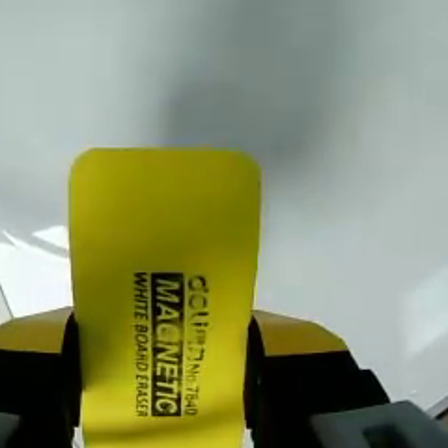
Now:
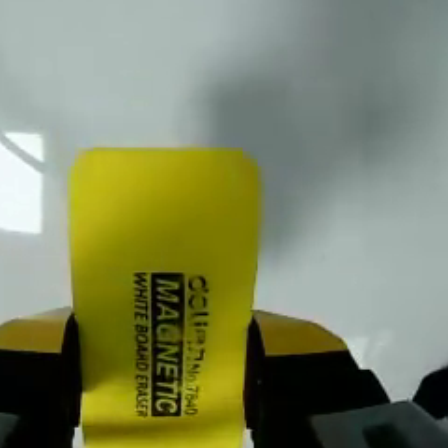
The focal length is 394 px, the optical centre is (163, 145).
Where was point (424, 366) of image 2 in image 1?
out of view
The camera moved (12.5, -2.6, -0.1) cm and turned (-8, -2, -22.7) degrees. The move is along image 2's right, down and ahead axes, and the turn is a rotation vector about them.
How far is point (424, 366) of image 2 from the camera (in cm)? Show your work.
In image 1: out of view, so can't triangulate
Depth by eye: about 24.6 cm
